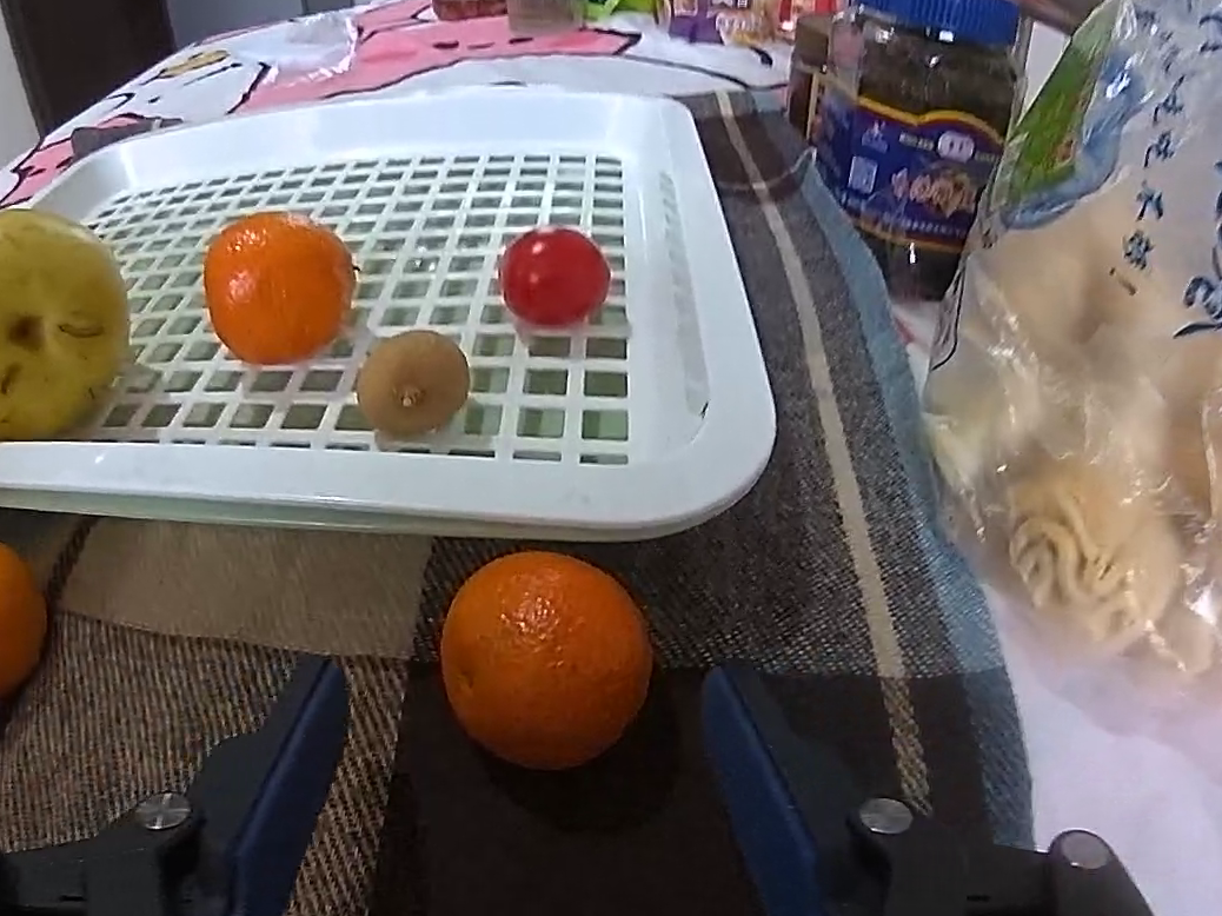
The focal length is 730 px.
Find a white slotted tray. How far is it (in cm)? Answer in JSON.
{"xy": [712, 452], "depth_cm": 13.6}
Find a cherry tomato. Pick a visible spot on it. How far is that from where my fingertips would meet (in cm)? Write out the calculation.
Where the fingertips would meet: pixel (522, 683), depth: about 12.9 cm
Cherry tomato: pixel (553, 276), depth: about 18.9 cm
Ahead = object depth - fingertip depth = 18.9 - 12.9 = 6.0 cm
Right of the fingertips: about 0.9 cm
Down from the fingertips: about -9.2 cm
Straight-line distance = sqrt(ahead^2 + right^2 + down^2) = sqrt(6.0^2 + 0.9^2 + (-9.2)^2) = 11.0 cm
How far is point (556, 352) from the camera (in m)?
0.199
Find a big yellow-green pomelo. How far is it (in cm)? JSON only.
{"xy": [18, 329], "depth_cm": 15.2}
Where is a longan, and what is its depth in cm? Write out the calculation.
Position in the image: (412, 384)
Edge pixels: (357, 402), (469, 369)
Size in pixels = sqrt((469 - 357)^2 + (402 - 369)^2) = 117 px
Physical size: about 2.7 cm
Depth = focal length * physical size / size in pixels = 730 * 2.7 / 117 = 16.8 cm
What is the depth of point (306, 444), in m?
0.179
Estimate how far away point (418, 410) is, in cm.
16.5
